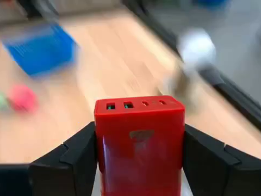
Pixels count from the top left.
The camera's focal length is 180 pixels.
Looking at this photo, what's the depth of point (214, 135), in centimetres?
35.7 cm
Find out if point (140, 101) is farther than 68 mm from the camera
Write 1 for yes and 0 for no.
1
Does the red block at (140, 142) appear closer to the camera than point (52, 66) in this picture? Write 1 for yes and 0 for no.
1
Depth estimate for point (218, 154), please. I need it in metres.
0.067 m
